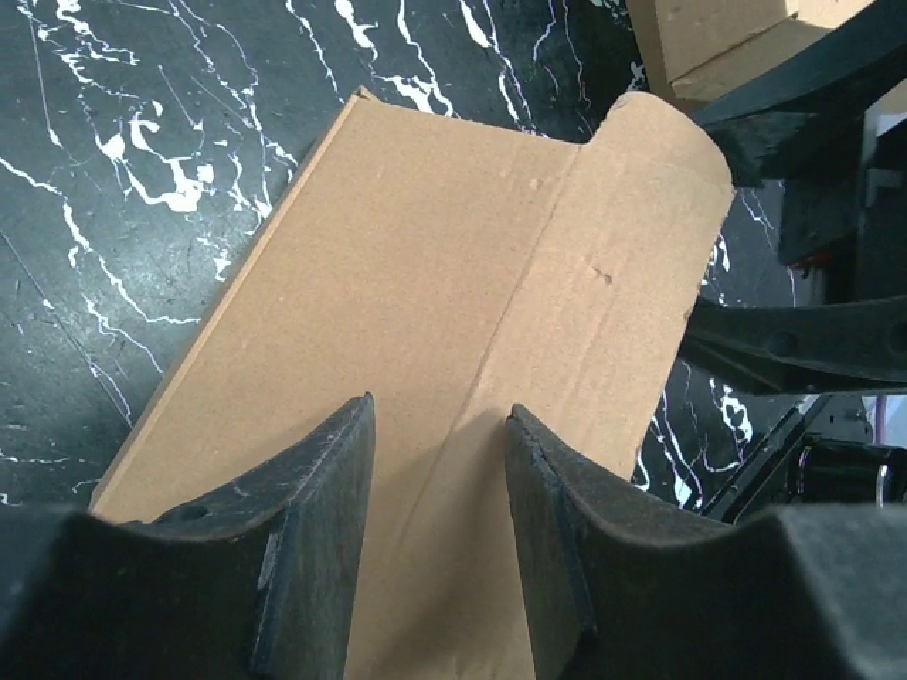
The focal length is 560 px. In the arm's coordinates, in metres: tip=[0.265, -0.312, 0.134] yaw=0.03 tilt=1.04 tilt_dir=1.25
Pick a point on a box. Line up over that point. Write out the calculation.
Box: at (458, 269)
Spot straight below the gripper: (428, 413)
Gap right in the image ≈ 0.013 m
Gap up in the image ≈ 0.043 m
Image right, in the arm's axes = (cos(yaw), sin(yaw)) = (cos(0.03), sin(0.03)) = (1.000, 0.030)
Image up, in the arm's axes = (-sin(yaw), cos(yaw)) = (-0.030, 1.000)
Move = gap right · image right + gap up · image up = 0.013 · (1.000, 0.030) + 0.043 · (-0.030, 1.000) = (0.012, 0.043) m
Goal = tip + move = (0.265, -0.312) + (0.012, 0.043) = (0.277, -0.269) m
Distance to move = √(0.012² + 0.043²) = 0.045 m
Already lined up (within 0.02 m)? 0.045 ≥ 0.02, so no
